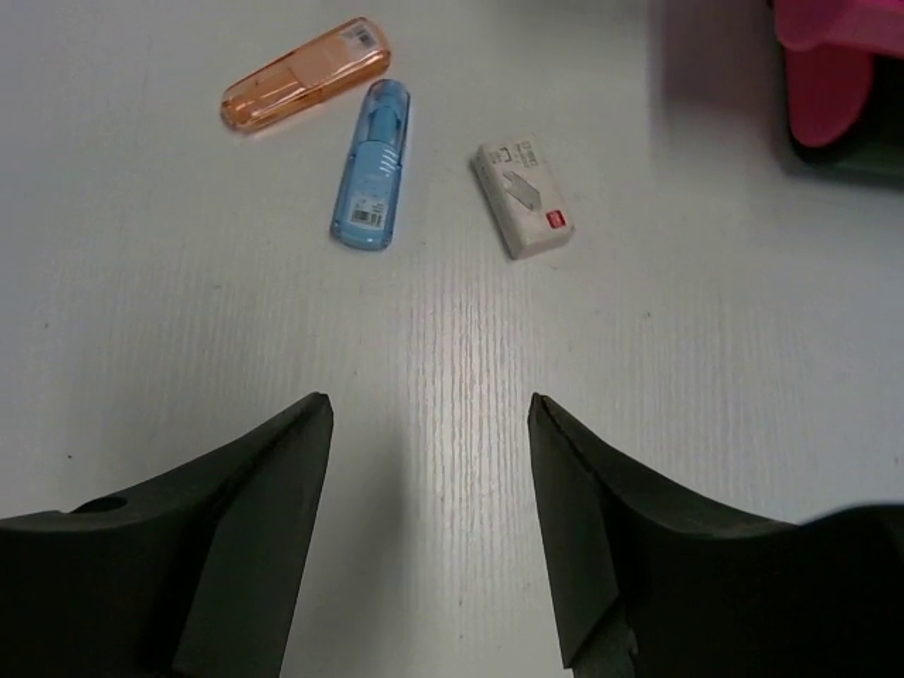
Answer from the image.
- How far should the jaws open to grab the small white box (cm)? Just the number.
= 3.2
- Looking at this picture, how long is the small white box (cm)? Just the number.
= 5.7
